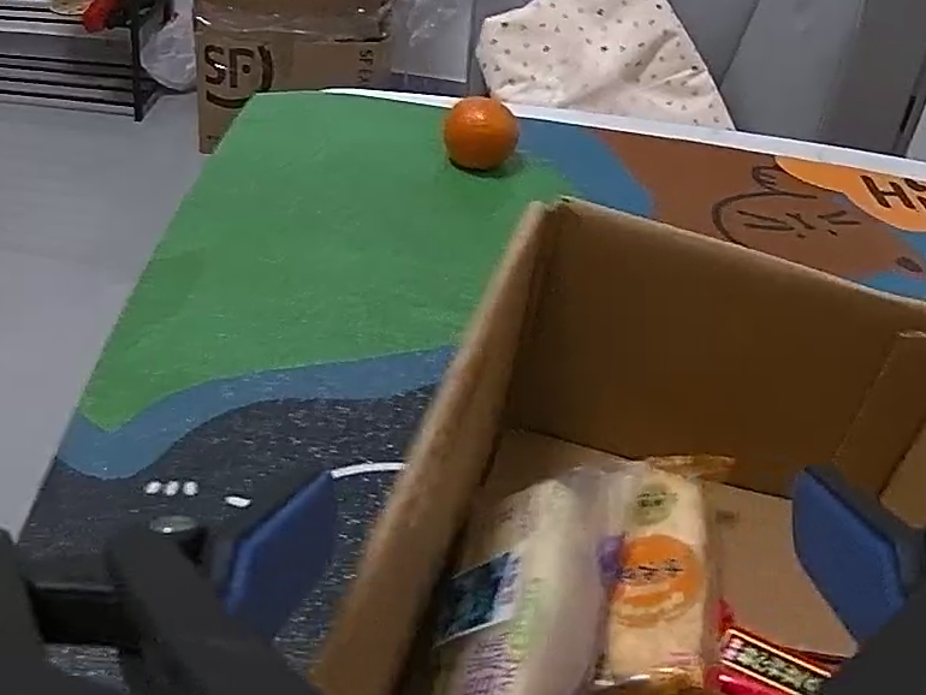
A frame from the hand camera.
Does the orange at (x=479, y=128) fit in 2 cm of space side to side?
no

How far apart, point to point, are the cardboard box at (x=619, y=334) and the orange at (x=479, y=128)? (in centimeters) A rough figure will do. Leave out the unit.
22

